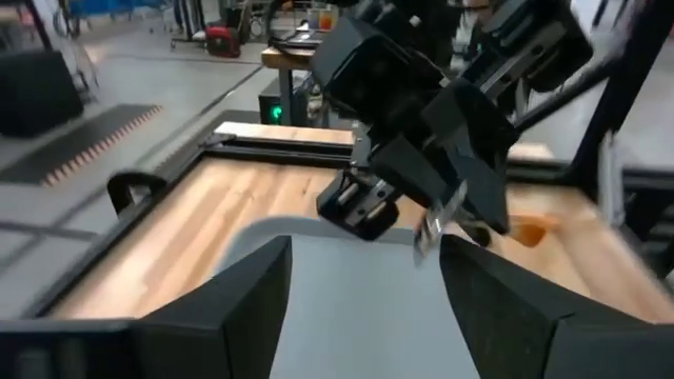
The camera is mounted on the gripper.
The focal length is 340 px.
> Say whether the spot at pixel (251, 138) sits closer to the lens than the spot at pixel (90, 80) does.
yes
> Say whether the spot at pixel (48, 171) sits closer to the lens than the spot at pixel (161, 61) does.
yes
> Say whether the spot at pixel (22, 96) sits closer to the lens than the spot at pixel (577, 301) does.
no
